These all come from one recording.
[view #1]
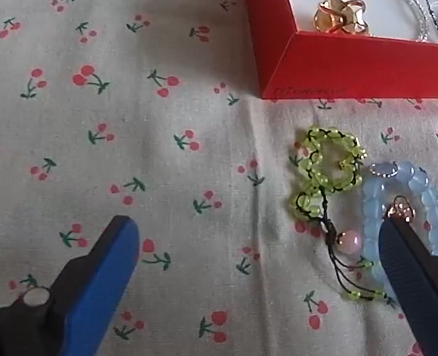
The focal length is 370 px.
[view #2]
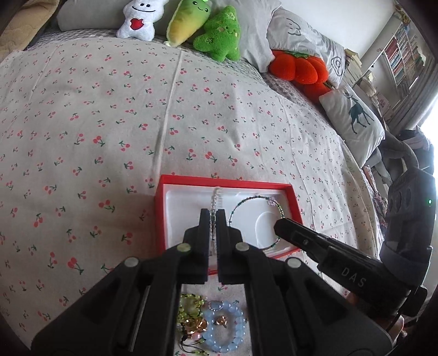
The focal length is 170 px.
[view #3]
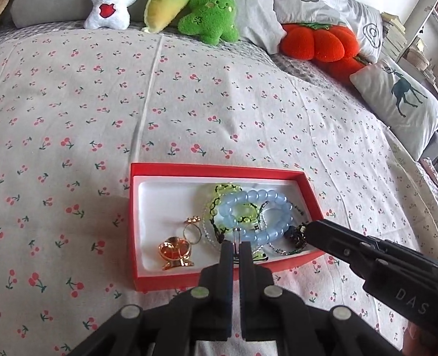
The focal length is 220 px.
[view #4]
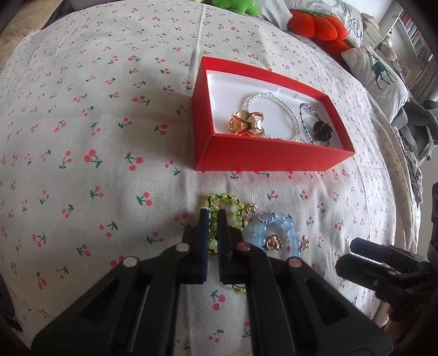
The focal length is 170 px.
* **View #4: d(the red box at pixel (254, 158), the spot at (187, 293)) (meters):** 0.119
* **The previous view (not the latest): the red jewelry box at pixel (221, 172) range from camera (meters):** 0.203
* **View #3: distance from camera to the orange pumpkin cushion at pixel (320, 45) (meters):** 0.611
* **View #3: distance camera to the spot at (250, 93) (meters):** 0.367
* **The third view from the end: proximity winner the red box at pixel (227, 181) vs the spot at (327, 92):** red box at pixel (227, 181)
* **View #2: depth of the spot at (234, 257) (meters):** 0.072
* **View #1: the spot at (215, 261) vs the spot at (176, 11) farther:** spot at (176, 11)
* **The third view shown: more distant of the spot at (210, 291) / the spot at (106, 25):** spot at (106, 25)
